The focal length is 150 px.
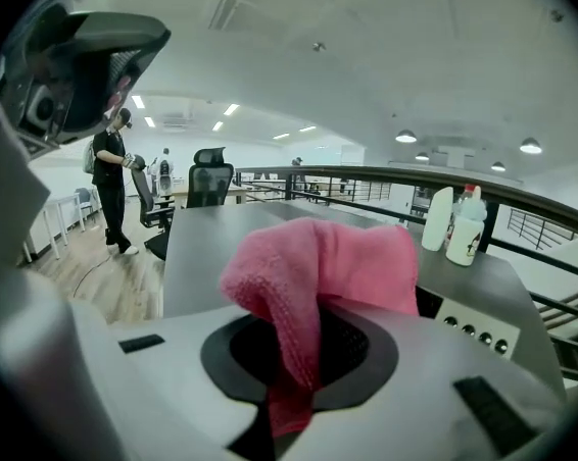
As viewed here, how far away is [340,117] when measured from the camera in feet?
10.659

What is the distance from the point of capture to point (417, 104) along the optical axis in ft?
7.998

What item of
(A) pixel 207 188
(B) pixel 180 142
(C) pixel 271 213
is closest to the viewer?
(C) pixel 271 213

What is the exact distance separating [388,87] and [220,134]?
24.037 ft

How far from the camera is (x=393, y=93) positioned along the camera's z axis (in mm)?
2401

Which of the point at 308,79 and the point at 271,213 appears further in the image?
the point at 308,79

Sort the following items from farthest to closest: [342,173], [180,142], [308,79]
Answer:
[180,142]
[308,79]
[342,173]

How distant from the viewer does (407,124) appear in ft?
11.225

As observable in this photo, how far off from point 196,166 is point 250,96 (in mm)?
2161

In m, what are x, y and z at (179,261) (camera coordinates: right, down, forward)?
(-0.243, 0.072, 0.307)

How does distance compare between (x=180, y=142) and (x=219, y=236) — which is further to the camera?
(x=180, y=142)

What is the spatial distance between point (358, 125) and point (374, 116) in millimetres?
648

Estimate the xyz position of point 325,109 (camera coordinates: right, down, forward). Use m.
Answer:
(0.817, -2.864, 2.953)

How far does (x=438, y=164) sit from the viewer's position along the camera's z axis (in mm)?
4143

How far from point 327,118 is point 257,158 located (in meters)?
5.106

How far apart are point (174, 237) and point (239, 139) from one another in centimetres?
819.5

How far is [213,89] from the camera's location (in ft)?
6.243

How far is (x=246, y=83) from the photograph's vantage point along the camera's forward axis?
204.3cm

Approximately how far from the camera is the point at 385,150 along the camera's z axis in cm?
507.8

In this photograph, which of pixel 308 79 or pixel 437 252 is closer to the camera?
pixel 437 252

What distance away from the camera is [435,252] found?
1.176ft

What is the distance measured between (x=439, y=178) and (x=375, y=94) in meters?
4.105

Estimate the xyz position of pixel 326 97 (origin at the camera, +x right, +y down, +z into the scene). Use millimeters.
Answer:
(795, -3015, 2696)
